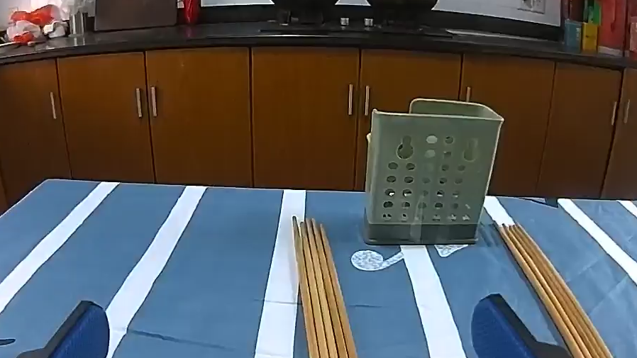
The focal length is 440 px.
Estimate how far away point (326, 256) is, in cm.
42.7
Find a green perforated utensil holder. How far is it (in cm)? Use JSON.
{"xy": [428, 156], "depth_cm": 41.5}
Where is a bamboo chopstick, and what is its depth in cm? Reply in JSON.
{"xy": [301, 274], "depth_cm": 39.7}
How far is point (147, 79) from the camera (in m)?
1.494
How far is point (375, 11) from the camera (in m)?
1.675
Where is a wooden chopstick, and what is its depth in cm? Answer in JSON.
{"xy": [345, 325], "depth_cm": 33.2}
